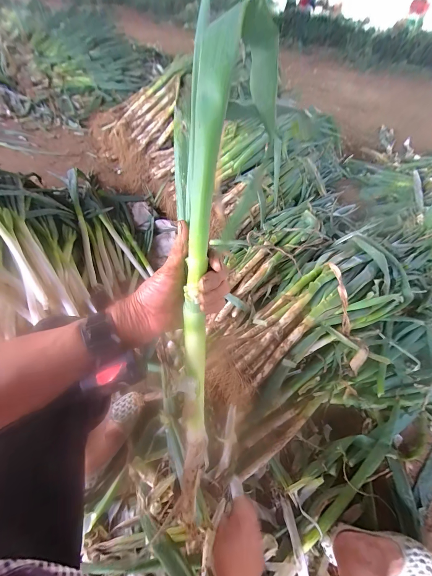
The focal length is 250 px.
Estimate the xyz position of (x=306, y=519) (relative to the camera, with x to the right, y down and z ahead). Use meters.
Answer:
(0.209, 0.541, 0.548)

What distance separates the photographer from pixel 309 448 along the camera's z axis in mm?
665

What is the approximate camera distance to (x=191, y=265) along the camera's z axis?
0.277 meters

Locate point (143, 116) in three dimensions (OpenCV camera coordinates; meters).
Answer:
(-0.473, -1.105, 1.690)

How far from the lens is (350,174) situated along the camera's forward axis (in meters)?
1.860

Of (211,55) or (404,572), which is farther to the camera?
(404,572)

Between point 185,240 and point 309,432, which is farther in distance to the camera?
point 309,432

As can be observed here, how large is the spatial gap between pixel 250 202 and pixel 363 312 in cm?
84.6

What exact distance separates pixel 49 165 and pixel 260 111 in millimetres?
2545

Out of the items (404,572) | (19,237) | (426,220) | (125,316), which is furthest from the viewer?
(426,220)

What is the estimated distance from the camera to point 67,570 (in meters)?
0.273

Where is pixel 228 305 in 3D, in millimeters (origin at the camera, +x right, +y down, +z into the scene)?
(42, 65, 848)

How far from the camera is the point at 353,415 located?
0.750 meters

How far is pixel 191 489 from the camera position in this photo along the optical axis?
1.329 ft

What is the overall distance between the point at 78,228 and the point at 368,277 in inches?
46.77

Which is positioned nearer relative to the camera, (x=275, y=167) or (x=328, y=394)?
(x=328, y=394)

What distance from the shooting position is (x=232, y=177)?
1445 millimetres

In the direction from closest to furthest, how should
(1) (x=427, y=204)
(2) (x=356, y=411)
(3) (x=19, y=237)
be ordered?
(2) (x=356, y=411) < (3) (x=19, y=237) < (1) (x=427, y=204)

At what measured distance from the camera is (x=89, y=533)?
0.487 meters

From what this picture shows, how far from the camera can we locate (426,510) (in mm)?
609

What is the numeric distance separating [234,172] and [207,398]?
1.205m

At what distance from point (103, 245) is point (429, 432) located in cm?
142.7

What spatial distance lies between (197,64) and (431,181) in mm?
1863
